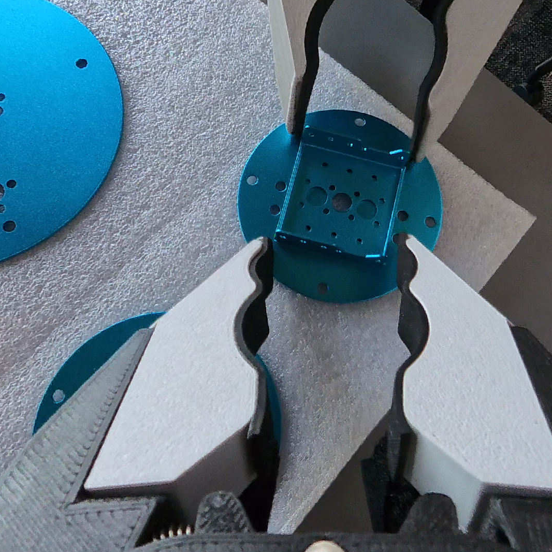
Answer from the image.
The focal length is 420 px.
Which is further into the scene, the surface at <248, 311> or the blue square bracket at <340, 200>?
the blue square bracket at <340, 200>

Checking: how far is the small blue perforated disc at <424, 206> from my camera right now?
6.2 inches

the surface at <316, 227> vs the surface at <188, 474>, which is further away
the surface at <316, 227>

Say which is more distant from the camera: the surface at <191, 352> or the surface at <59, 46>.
the surface at <59, 46>

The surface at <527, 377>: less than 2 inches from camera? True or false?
false

